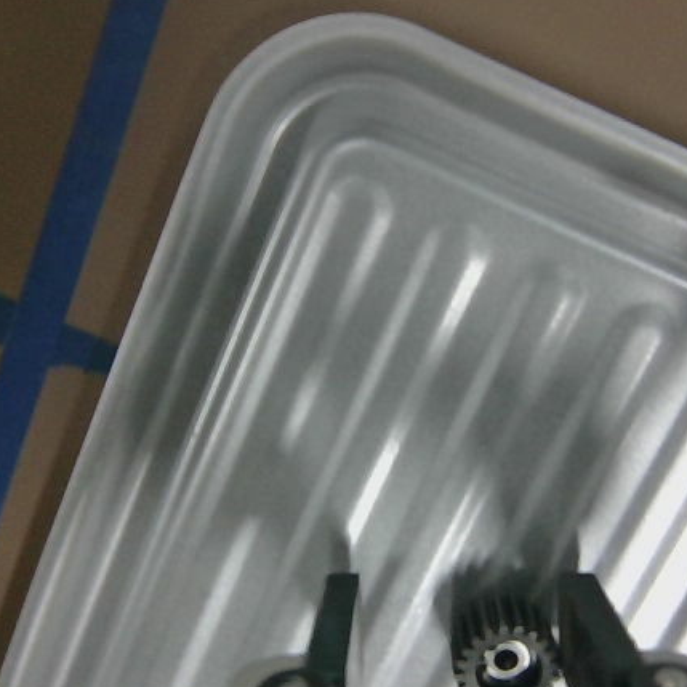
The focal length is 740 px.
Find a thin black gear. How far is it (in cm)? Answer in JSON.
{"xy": [502, 641], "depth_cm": 14.6}
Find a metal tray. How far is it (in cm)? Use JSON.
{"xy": [455, 324], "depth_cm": 14.6}
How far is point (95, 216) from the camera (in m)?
0.146
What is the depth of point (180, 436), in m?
0.152
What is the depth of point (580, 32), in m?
0.137
